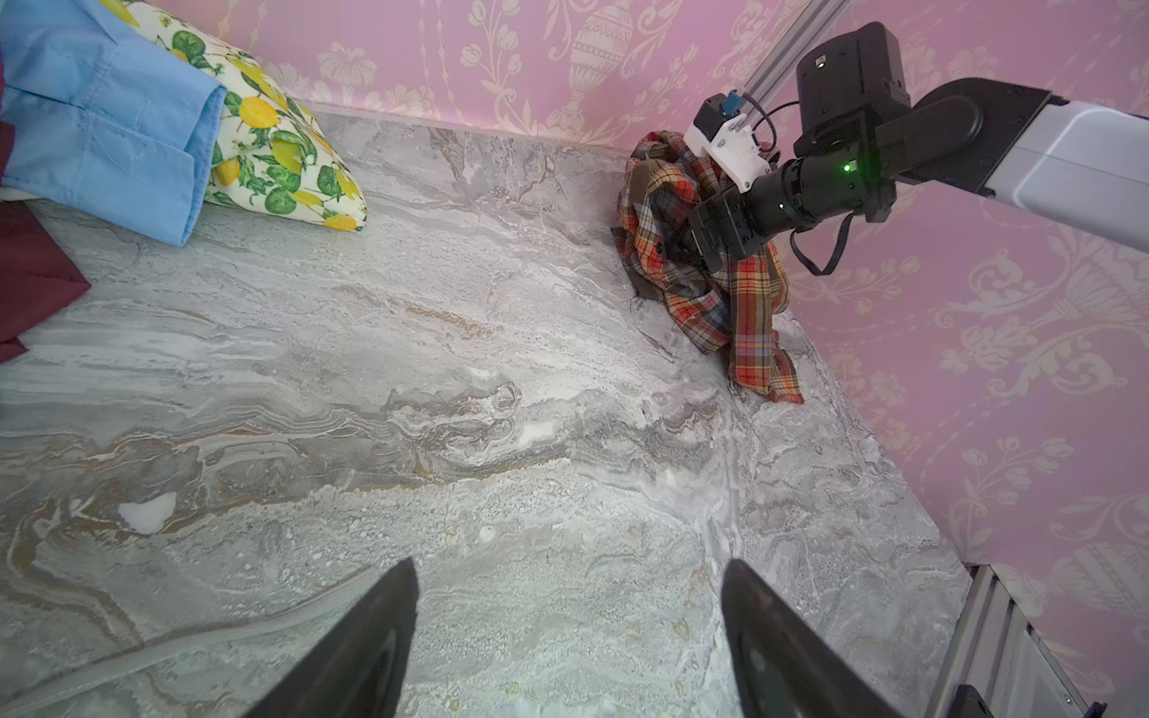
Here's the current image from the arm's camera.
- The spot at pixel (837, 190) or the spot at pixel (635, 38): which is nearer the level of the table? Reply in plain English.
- The one that's lower is the spot at pixel (635, 38).
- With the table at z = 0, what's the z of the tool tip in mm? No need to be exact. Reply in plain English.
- The fingertips are 192 mm off the table.
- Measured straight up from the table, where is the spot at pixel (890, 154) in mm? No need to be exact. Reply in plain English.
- The spot at pixel (890, 154) is 242 mm above the table.
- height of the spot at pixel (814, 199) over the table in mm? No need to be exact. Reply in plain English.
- Relative to the table, the height of the spot at pixel (814, 199) is 186 mm.
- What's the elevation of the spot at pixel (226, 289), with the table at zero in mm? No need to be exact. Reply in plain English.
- Relative to the table, the height of the spot at pixel (226, 289) is 0 mm.
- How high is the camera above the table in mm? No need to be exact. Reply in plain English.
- The lens's height over the table is 287 mm.
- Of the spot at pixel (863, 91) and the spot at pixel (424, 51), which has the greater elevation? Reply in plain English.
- Of the spot at pixel (863, 91) and the spot at pixel (424, 51), the spot at pixel (863, 91) is higher.
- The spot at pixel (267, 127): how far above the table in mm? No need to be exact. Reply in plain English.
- Relative to the table, the height of the spot at pixel (267, 127) is 73 mm.
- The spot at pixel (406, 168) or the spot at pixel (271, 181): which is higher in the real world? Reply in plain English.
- Of the spot at pixel (406, 168) and the spot at pixel (271, 181), the spot at pixel (271, 181) is higher.
